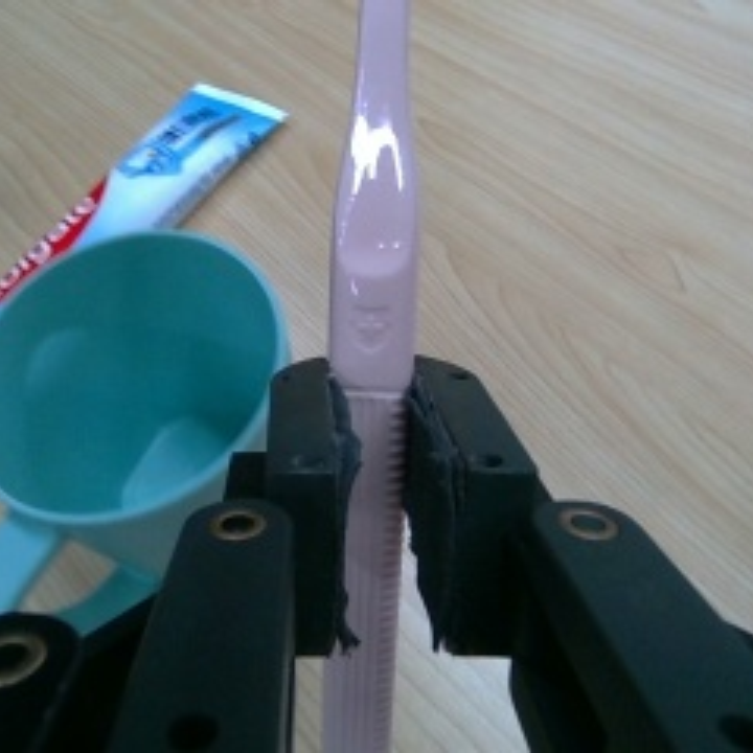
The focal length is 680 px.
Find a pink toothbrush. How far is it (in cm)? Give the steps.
Location: (368, 236)
Edges: (330, 375), (408, 377)
Size in the image = √((408 − 330)² + (377 − 375)²) = 78 px
Real size ≈ 1.1 cm
Depth = focal length × real size ÷ size in the image = 680 × 1.1 ÷ 78 = 9.6 cm
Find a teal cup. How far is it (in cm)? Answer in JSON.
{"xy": [120, 390], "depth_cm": 23.3}
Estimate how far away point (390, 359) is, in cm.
9.6
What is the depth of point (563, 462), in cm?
25.2
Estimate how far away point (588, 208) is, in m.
0.311
